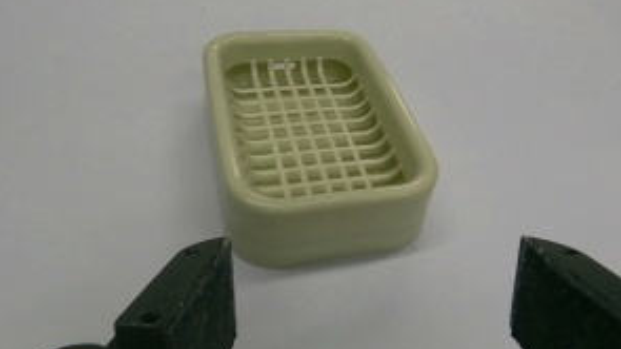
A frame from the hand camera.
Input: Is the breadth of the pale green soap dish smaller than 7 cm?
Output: No
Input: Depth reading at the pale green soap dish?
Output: Approx. 19.9 cm
